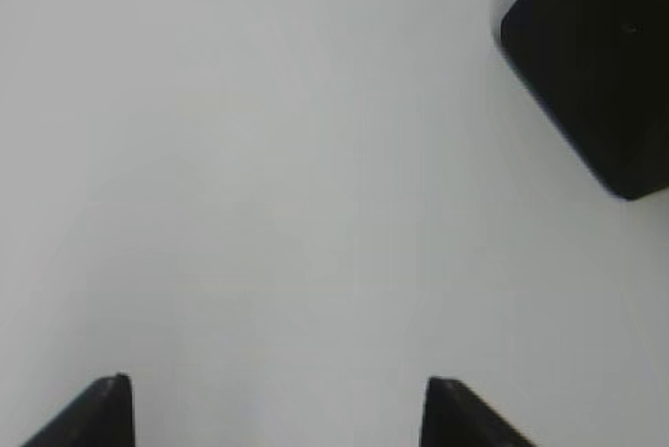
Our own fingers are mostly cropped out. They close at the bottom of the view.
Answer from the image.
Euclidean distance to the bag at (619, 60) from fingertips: 0.354 meters
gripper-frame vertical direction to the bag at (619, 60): up
